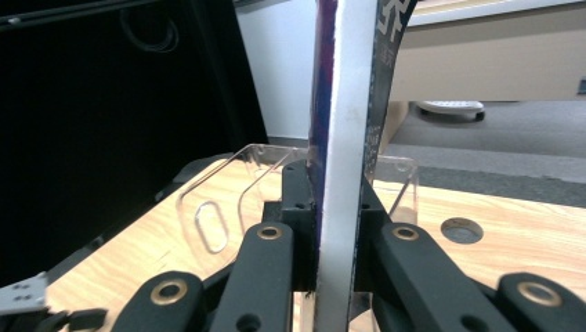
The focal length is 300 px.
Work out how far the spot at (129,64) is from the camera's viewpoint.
Maybe 1.317 metres.
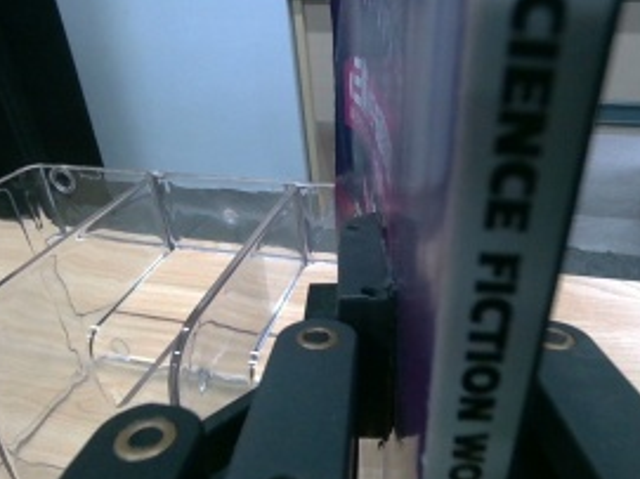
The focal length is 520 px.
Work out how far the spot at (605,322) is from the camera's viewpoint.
Maybe 0.343 metres.
